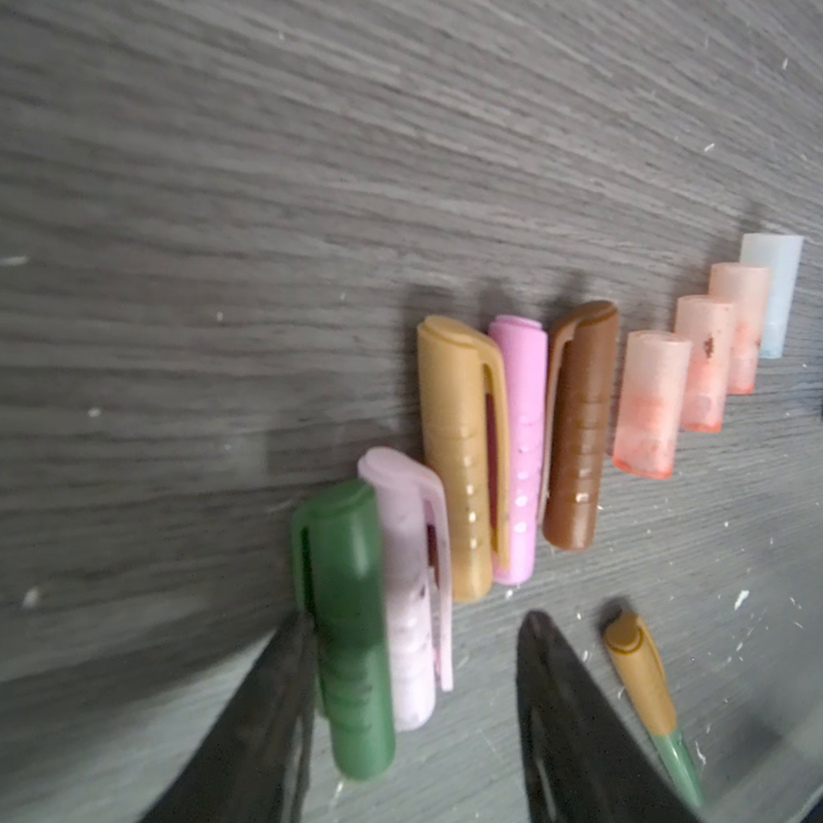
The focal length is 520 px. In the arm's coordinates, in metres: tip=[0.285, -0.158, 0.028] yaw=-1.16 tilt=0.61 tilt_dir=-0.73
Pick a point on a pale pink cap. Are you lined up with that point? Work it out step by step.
Pale pink cap: pixel (407, 589)
Going straight down, the gripper lands at: (392, 628)
Offset right in the picture ≈ 0.004 m
Offset up in the picture ≈ 0.006 m
Picture right, in the arm's axes = (cos(yaw), sin(yaw)) = (cos(-1.16), sin(-1.16)) = (0.399, -0.917)
Picture up, in the arm's axes = (-sin(yaw), cos(yaw)) = (0.917, 0.399)
Move = offset right · picture right + offset up · picture up = 0.004 · (0.399, -0.917) + 0.006 · (0.917, 0.399) = (0.007, -0.001) m
Goal = tip + move = (0.285, -0.158) + (0.007, -0.001) = (0.292, -0.159) m
Length of the move = √(0.007² + (-0.001)²) = 0.007 m
Lined up (within 0.02 m)? 0.007 < 0.02, so yes
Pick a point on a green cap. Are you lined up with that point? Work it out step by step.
Green cap: pixel (347, 629)
Going straight down, the gripper lands at: (392, 628)
Offset right in the picture ≈ -0.009 m
Offset up in the picture ≈ 0.004 m
Picture right, in the arm's axes = (cos(yaw), sin(yaw)) = (cos(-1.16), sin(-1.16)) = (0.399, -0.917)
Picture up, in the arm's axes = (-sin(yaw), cos(yaw)) = (0.917, 0.399)
Move = offset right · picture right + offset up · picture up = -0.009 · (0.399, -0.917) + 0.004 · (0.917, 0.399) = (0.000, 0.010) m
Goal = tip + move = (0.285, -0.158) + (0.000, 0.010) = (0.285, -0.148) m
Length of the move = √(0.000² + 0.010²) = 0.010 m
Lined up (within 0.02 m)? 0.010 < 0.02, so yes
